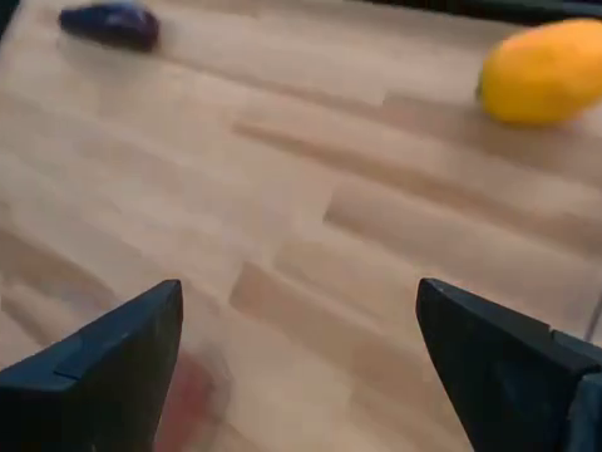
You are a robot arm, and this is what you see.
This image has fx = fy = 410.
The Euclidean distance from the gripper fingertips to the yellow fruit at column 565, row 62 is two hundred eighteen millimetres.
